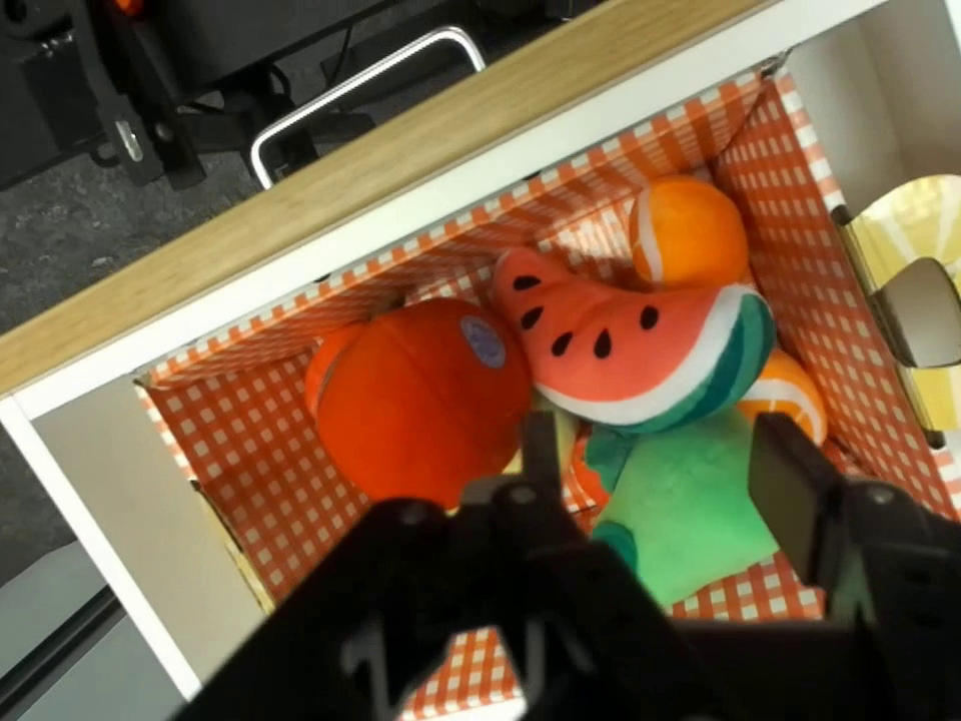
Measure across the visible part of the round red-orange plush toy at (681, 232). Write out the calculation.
True size ≈ 4.3 cm
Edge pixels: (629, 235), (743, 229)
Apparent size = sqrt((743 - 629)^2 + (235 - 229)^2) = 114 px
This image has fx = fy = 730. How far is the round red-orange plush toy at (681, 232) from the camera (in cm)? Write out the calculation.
Distance from the camera = focal length * true size / apparent size = 730 * 4.3 / 114 = 27.5 cm
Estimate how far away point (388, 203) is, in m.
0.233
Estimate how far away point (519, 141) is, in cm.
21.9
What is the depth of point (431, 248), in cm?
24.5
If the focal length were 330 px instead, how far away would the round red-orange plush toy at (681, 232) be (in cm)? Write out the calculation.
Distance from the camera = focal length * true size / apparent size = 330 * 4.3 / 114 = 12.4 cm
